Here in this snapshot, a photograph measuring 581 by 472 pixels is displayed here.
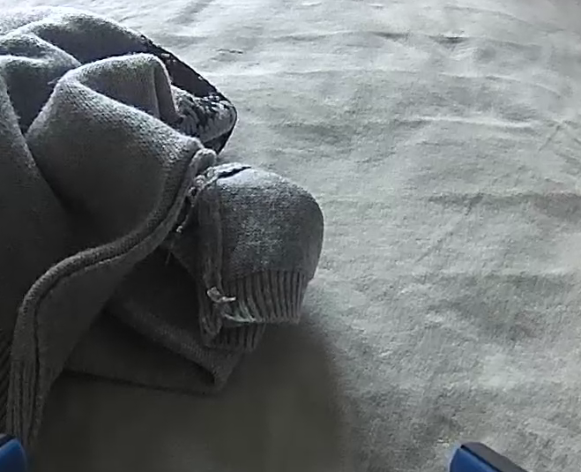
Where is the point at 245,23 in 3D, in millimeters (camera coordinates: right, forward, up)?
(-30, 442, 149)

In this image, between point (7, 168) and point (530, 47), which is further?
point (530, 47)

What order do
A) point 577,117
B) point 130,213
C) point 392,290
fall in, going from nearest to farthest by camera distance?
point 130,213, point 392,290, point 577,117

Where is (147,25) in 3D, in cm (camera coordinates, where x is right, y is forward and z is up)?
(-9.8, 43.7, 14.9)

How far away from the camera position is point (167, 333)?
0.215m

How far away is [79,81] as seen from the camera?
21.6 cm

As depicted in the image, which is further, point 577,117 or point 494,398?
point 577,117

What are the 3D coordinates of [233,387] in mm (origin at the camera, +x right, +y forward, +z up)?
(-20, 222, -52)

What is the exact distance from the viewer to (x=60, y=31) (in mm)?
259

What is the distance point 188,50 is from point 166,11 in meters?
0.067

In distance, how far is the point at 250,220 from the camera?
0.709 feet

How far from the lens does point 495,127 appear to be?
357 millimetres

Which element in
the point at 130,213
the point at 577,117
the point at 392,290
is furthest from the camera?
the point at 577,117

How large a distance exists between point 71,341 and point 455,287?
0.500 ft

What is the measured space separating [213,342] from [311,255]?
0.045 meters

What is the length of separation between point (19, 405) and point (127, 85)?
0.386 feet

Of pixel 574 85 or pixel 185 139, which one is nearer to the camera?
pixel 185 139

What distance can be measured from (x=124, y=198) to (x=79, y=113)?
0.116ft

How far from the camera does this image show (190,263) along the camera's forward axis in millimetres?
220

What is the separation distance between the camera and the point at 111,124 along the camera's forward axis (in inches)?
8.01

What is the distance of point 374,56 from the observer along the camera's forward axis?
1.348 feet

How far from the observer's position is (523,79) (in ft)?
1.329
